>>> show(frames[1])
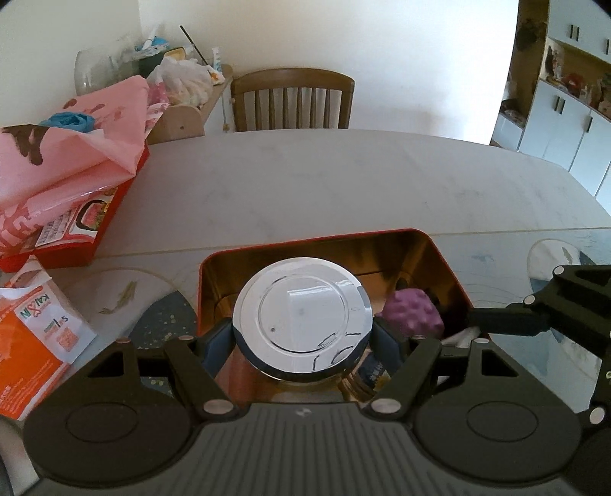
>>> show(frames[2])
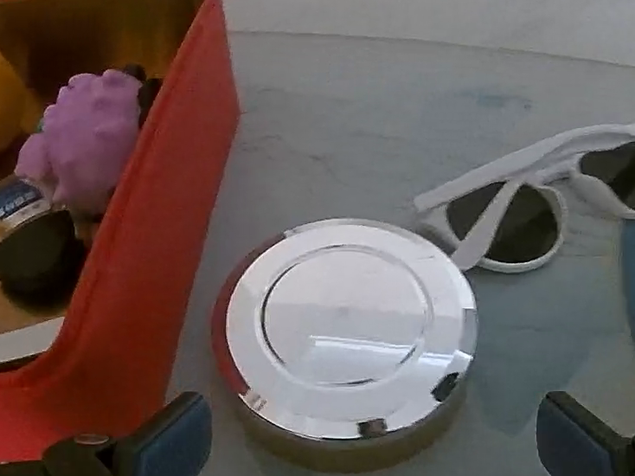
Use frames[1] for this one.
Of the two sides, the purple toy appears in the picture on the right.
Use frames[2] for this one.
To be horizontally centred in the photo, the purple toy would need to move right.
